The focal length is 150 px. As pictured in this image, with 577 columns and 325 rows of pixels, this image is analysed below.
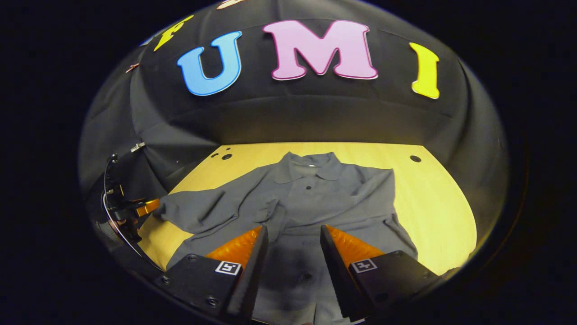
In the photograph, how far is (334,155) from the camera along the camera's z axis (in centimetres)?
50.8

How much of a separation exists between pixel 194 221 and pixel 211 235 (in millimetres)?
68

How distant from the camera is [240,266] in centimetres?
6.7

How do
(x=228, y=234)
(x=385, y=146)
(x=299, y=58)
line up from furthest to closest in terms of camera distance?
(x=385, y=146), (x=299, y=58), (x=228, y=234)

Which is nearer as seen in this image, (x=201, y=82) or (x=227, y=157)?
(x=201, y=82)

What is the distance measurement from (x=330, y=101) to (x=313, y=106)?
0.067 meters

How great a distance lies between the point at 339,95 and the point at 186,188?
70.9 cm

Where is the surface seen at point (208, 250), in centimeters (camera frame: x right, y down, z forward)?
(-18.4, 21.7, 23.7)

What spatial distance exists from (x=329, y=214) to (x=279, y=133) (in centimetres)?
46.5

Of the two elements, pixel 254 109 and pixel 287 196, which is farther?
pixel 254 109

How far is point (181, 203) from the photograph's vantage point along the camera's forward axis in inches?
14.73

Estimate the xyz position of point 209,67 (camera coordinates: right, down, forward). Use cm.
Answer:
(-30.9, -43.2, 36.6)

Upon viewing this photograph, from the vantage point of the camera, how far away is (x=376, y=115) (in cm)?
46.8

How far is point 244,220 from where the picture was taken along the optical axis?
1.056 ft

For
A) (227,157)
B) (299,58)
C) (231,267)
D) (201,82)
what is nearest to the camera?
(231,267)

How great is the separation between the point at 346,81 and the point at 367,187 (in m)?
0.393

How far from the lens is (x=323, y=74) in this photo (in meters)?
0.383

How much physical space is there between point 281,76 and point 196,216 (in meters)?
0.556

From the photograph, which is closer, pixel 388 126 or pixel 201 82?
pixel 201 82

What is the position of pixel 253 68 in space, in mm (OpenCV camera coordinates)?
(-127, -389, 388)

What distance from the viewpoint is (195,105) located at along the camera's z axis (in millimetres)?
513

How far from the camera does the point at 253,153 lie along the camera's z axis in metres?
0.645

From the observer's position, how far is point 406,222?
0.783 ft
